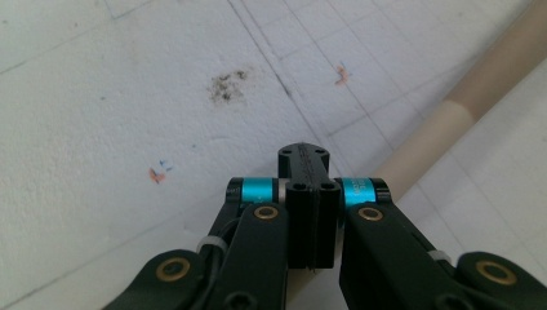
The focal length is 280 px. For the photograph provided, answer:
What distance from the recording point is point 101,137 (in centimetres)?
13.5

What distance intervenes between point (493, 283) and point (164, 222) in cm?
10.9

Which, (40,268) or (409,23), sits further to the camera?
(409,23)

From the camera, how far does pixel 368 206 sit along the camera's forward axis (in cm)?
7.2

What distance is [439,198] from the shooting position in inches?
4.34

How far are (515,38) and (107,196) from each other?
0.19 m

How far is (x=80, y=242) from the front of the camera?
0.12 m

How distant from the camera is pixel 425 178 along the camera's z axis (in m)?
0.11

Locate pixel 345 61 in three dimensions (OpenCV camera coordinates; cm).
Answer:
(3.5, -4.5, 13.5)

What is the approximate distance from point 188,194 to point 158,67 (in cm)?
7.1

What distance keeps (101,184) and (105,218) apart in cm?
1.7

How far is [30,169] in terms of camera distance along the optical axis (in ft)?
0.44

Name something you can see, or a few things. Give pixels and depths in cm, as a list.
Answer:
- stick (453, 123): 11.6 cm

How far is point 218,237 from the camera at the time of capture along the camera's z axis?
0.221 ft

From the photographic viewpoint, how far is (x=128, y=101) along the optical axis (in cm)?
14.0

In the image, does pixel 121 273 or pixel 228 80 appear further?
pixel 228 80

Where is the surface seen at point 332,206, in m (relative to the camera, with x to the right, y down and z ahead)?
(0.015, 0.013, 0.072)

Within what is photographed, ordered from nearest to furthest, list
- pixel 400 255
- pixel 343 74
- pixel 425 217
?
pixel 400 255 < pixel 425 217 < pixel 343 74
